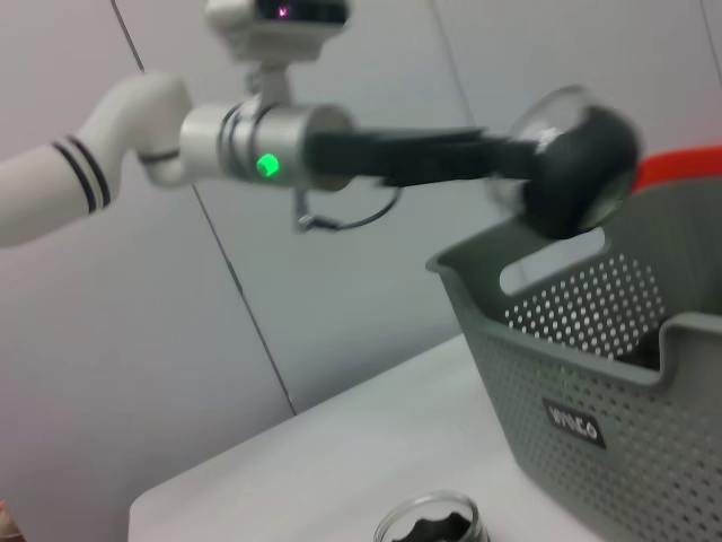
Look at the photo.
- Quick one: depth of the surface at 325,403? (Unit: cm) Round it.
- Maybe 87 cm.
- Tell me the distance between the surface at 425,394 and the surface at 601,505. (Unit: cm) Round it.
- About 36 cm apart.
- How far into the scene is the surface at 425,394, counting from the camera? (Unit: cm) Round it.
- 78 cm from the camera.
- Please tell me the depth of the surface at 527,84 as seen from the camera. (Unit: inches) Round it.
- It's roughly 35 in from the lens.
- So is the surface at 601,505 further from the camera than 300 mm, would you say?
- yes
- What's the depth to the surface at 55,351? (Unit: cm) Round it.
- It's roughly 84 cm from the lens.
